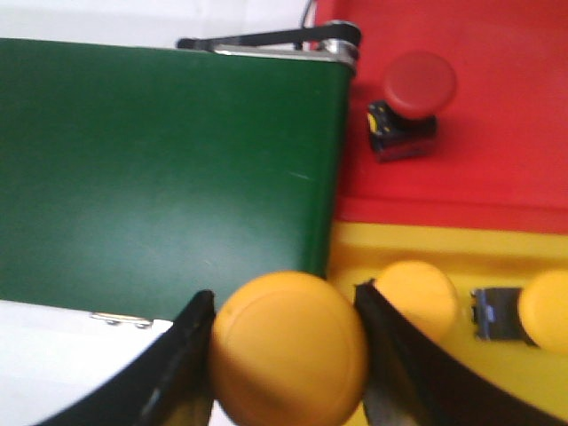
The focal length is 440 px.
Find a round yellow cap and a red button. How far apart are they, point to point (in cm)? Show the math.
Round yellow cap: pixel (288, 350), depth ≈ 9.7 cm
Red button: pixel (419, 83), depth ≈ 22.5 cm
Gap in the image plane ≈ 11.6 cm
Depth gap = 22.5 - 9.7 = 12.8 cm
Distance = √(gap in the image plane² + depth gap²) = √(11.6² + 12.8²) = 17.3 cm
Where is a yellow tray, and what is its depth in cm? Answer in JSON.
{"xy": [477, 259], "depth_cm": 25.2}
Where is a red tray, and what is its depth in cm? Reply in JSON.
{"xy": [495, 170], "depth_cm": 28.8}
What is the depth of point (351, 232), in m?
0.251
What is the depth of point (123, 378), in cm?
7.5
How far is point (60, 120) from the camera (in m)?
0.242
